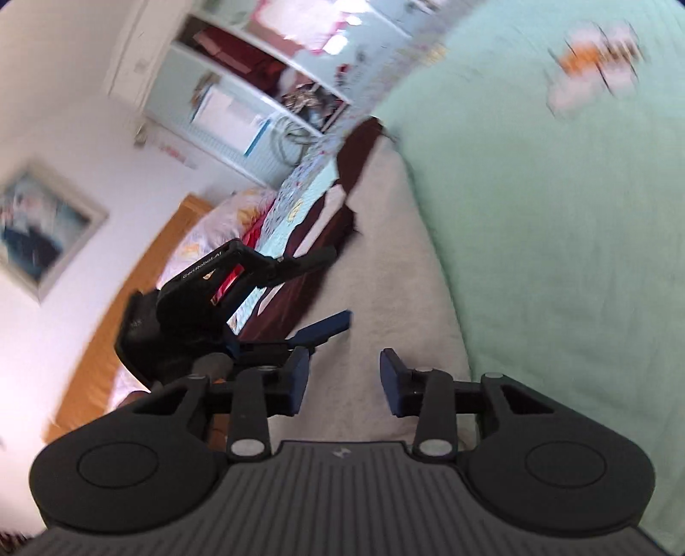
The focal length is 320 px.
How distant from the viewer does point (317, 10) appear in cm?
163.9

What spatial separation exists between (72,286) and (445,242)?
1.902 m

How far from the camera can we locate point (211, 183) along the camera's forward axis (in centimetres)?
236.6

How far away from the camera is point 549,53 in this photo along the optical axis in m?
0.193

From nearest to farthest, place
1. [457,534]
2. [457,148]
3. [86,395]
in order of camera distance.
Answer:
1. [457,534]
2. [457,148]
3. [86,395]

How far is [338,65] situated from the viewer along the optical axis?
1.945 metres

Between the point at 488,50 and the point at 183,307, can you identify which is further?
the point at 488,50

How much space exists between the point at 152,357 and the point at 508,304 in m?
0.237

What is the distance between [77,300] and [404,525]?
191.5cm

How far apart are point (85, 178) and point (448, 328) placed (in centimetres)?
245.9

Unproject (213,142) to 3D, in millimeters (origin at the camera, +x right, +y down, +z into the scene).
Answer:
(-1140, -1216, 2457)

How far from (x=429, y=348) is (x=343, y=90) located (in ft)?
7.927

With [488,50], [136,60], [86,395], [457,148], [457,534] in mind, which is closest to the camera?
[457,534]

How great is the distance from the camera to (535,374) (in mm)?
110

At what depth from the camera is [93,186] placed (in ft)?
5.340

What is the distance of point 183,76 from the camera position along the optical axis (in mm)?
2019

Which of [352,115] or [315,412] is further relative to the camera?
[352,115]

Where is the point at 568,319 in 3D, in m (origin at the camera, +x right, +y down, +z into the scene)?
(0.094, 0.016, 0.108)

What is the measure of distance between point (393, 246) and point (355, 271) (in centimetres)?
7.0

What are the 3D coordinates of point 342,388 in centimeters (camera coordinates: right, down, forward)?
(-0.1, 7.7, 22.0)

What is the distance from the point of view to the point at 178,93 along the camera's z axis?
6.994 ft

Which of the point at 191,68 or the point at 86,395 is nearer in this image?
the point at 86,395

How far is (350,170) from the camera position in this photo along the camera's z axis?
0.437 metres
